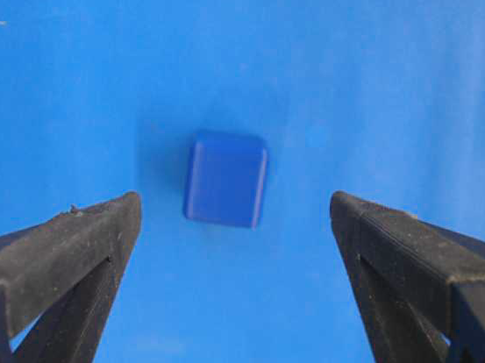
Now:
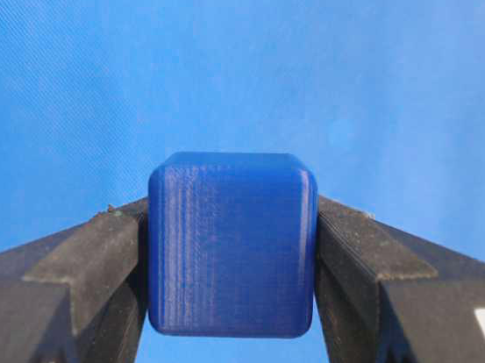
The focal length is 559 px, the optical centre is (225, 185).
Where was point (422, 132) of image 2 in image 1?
[381, 142]
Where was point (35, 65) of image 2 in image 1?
[65, 91]
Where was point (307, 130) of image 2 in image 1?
[287, 141]
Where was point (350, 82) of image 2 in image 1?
[322, 102]
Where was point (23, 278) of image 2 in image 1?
on the gripper
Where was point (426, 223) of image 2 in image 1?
hidden
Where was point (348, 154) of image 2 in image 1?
[321, 160]
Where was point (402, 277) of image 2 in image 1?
on the gripper
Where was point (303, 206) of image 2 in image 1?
moved
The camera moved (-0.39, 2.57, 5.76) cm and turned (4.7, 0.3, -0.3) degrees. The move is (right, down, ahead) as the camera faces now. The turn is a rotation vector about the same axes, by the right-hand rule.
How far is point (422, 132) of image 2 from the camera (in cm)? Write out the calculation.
In image 1: (381, 142)
Lens distortion: small
Corrected for the turn = (381, 142) rotated by (-4.7, -0.3, 0.3) degrees = (378, 189)
Shift in y = 189 - 132 = 57 px
Pixels from centre = 189 - 185 = 4 px
Depth = (focal length * move down - pixels from centre * move ahead) / shift = (559 * 2.57 - 4 * 5.76) / 57 = (1436.63 - 23.04) / 57 = 1413.59 / 57 = 24.8 cm
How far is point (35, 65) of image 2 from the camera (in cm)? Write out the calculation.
In image 1: (65, 91)
Lens distortion: small
Corrected for the turn = (65, 91) rotated by (-4.7, -0.3, 0.3) degrees = (64, 137)
Shift in y = 137 - 65 = 72 px
Pixels from centre = 137 - 185 = -48 px
Depth = (focal length * move down - pixels from centre * move ahead) / shift = (559 * 2.57 - (-48) * 5.76) / 72 = (1436.63 - (-276.48)) / 72 = 1713.11 / 72 = 23.8 cm
